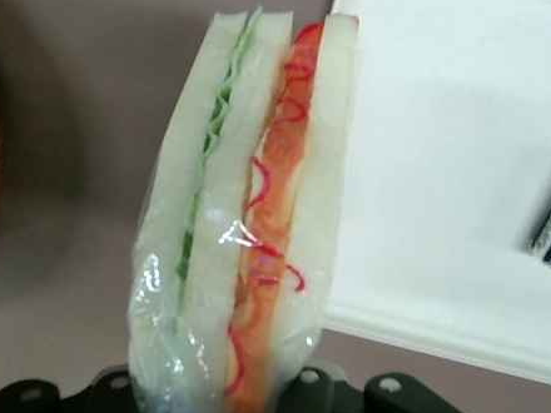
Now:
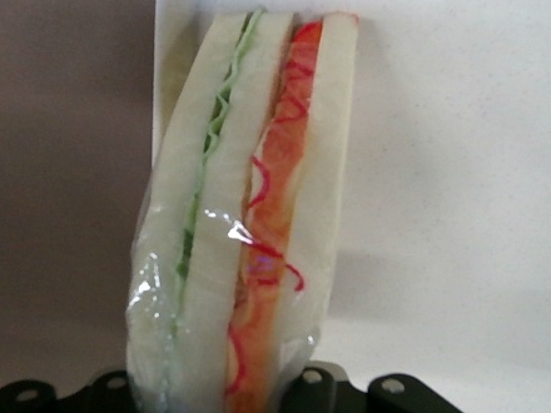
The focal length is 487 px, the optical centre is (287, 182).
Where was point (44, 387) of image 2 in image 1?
on the gripper
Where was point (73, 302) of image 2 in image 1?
hidden
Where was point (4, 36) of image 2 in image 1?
hidden
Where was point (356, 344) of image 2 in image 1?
[396, 231]
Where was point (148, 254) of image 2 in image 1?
moved
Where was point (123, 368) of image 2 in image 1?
on the gripper
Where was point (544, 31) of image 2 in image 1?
[523, 58]
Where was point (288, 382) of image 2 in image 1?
on the gripper
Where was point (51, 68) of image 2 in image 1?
hidden
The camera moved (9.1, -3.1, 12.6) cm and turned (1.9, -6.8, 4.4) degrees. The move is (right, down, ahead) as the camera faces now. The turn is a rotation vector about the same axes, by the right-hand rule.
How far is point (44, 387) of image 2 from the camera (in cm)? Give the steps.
In image 1: it moves with the camera, so can't triangulate
Depth ~ 11.5 cm
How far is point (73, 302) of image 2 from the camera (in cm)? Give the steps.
In image 1: hidden, so can't triangulate
Depth ~ 22.5 cm
